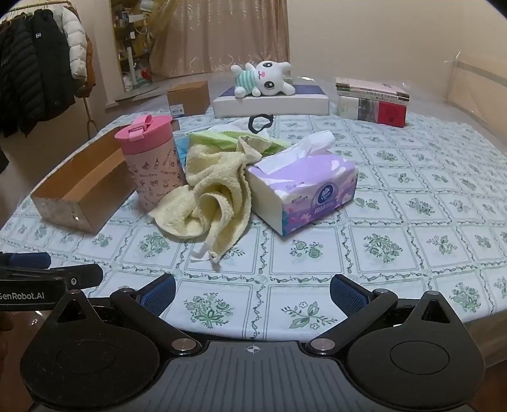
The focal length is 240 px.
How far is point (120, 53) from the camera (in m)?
1.44
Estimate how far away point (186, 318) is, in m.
0.21
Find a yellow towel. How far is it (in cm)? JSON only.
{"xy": [215, 201], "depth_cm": 28.6}
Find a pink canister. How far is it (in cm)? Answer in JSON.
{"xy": [146, 142], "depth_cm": 28.5}
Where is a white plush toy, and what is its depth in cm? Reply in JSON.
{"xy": [265, 79], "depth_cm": 61.2}
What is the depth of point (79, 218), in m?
0.30
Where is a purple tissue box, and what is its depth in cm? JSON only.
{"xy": [291, 196], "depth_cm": 25.5}
